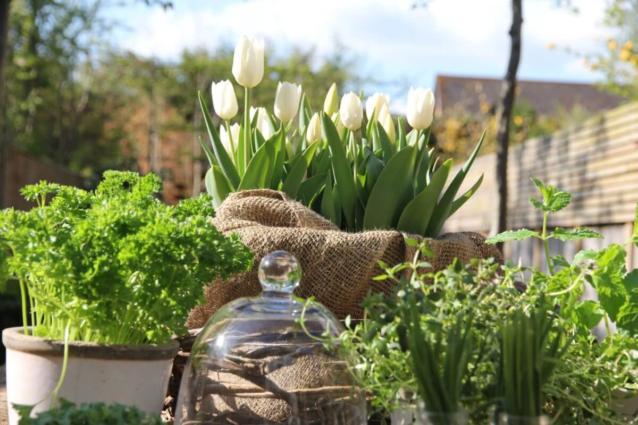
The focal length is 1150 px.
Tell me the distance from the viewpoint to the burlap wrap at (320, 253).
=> That's 119.3 cm.
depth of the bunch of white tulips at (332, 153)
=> About 129.2 cm from the camera.
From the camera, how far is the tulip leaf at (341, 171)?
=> About 129.6 cm.
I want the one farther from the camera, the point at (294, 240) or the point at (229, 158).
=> The point at (229, 158) is deeper.
